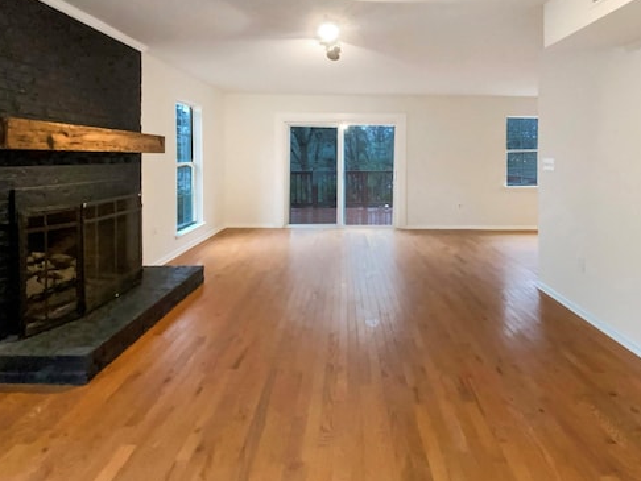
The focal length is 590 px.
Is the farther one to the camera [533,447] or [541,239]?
[541,239]

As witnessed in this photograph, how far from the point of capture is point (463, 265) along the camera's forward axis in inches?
263

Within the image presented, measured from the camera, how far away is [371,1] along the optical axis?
3.94 m

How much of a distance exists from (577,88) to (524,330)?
191 centimetres

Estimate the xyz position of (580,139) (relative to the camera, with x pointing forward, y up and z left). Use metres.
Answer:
(4.42, 0.77, -1.98)

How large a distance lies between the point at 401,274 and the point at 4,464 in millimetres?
4412

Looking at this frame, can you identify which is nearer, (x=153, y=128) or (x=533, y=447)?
(x=533, y=447)

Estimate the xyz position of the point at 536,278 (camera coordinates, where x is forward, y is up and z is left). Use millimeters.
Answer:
(5902, -391, -2200)

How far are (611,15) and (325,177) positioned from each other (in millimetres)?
7179

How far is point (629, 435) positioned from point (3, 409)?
287 centimetres

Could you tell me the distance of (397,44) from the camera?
5372 mm

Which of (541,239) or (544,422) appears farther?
(541,239)

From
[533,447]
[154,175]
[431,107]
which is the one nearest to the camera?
[533,447]

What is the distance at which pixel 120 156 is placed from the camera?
5004 millimetres

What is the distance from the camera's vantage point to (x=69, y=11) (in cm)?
413

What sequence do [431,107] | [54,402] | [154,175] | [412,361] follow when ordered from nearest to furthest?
[54,402], [412,361], [154,175], [431,107]

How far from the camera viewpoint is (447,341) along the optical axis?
12.6 feet

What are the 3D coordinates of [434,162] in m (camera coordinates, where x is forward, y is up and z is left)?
(9.92, 1.31, -1.93)

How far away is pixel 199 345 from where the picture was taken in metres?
3.79

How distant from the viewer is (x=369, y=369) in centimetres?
334

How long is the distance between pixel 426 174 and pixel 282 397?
751cm

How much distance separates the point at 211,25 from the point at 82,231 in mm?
1942

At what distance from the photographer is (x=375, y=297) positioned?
5.17m
